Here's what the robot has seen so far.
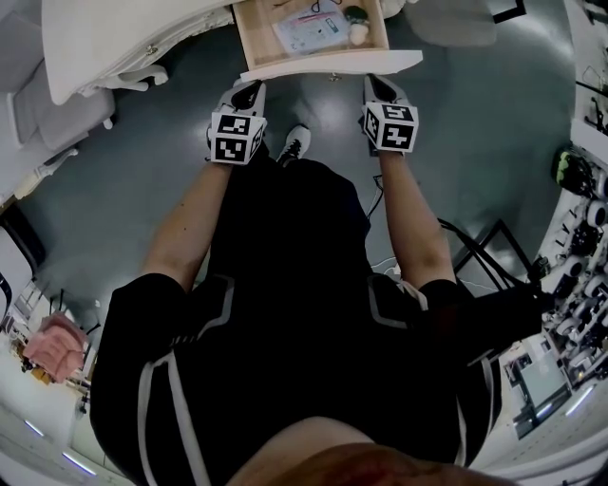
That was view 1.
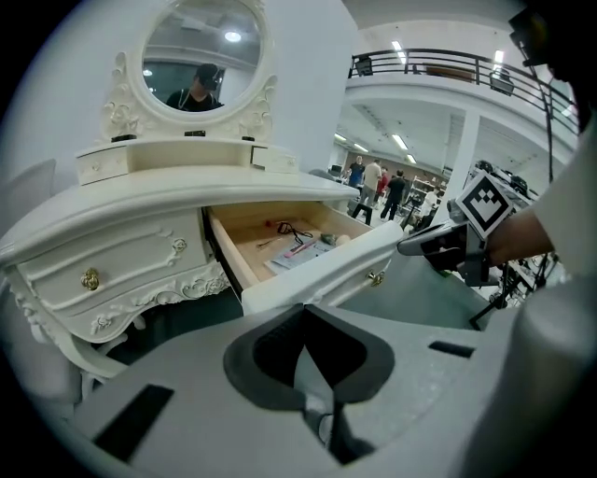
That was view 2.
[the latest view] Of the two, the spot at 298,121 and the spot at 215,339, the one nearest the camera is the spot at 215,339.
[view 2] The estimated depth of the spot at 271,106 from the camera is 47.6 cm.
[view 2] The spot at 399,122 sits 248.1 cm from the camera.
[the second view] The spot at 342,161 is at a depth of 533.0 cm.
